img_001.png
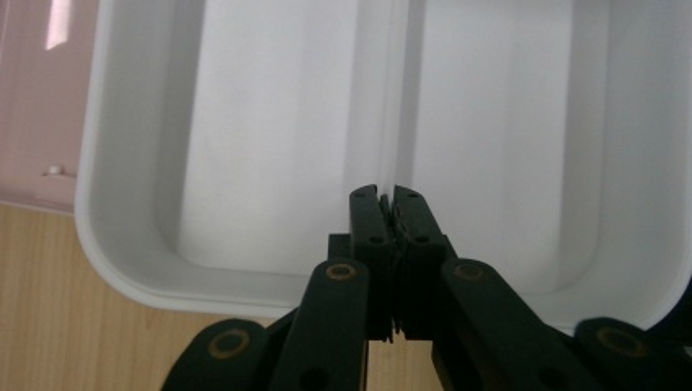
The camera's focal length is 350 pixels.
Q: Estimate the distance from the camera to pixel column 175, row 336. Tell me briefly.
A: Around 12.5 inches.
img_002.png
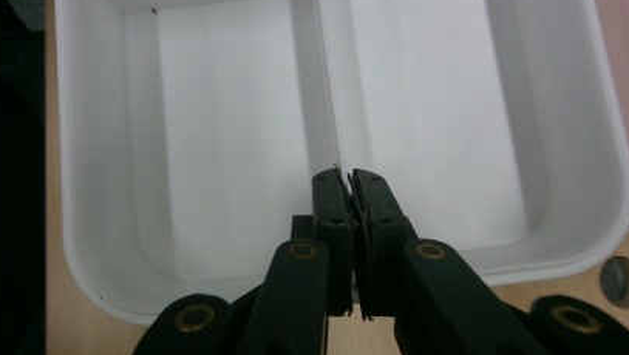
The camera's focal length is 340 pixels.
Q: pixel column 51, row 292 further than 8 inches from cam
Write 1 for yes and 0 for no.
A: 1
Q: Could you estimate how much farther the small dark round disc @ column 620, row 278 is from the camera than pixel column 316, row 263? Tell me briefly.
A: About 9.9 inches.
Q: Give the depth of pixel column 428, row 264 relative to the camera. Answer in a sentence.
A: Its depth is about 2.9 inches.
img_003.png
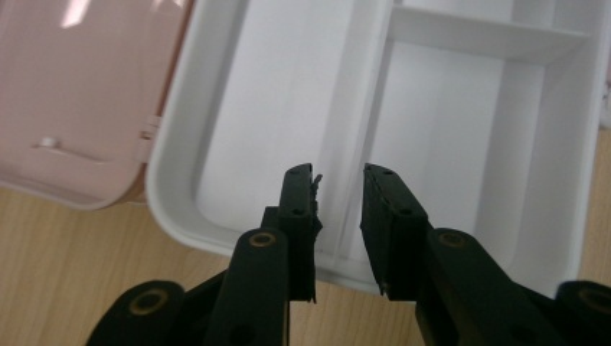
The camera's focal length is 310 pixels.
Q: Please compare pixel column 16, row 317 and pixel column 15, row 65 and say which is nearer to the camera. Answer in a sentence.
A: It looks like pixel column 15, row 65 is nearer.
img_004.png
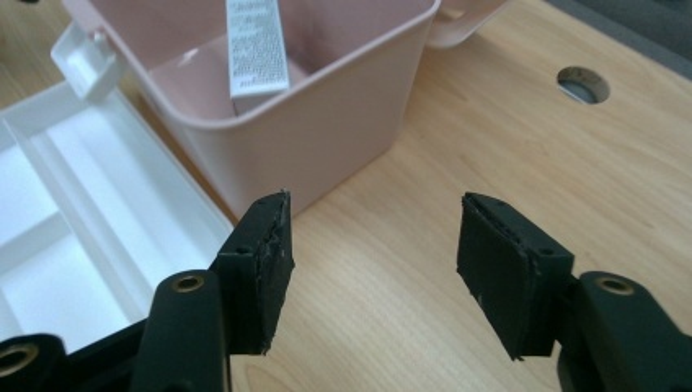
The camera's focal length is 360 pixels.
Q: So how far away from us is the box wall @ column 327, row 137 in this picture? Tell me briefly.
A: 8.1 inches from the camera.
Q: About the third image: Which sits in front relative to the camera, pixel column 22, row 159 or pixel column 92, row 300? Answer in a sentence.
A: I'd say pixel column 22, row 159.
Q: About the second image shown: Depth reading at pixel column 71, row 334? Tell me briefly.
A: About 11.0 inches.
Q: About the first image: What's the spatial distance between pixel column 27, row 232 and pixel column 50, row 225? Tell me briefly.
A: ~1.0 inches
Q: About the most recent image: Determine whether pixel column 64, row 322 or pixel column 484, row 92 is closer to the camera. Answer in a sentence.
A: Pixel column 64, row 322 is nearer.
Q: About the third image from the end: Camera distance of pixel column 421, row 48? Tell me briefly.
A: 8.6 inches from the camera.
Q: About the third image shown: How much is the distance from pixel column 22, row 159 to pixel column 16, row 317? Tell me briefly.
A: Approximately 6.3 inches.
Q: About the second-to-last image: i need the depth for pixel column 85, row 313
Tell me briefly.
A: Somewhere near 9.8 inches.
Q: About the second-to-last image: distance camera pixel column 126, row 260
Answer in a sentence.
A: The camera is 9.8 inches from pixel column 126, row 260.
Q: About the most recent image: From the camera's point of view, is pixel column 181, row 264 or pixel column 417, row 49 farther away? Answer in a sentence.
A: It would be pixel column 181, row 264.
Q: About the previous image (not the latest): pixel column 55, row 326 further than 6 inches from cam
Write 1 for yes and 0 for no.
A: 1
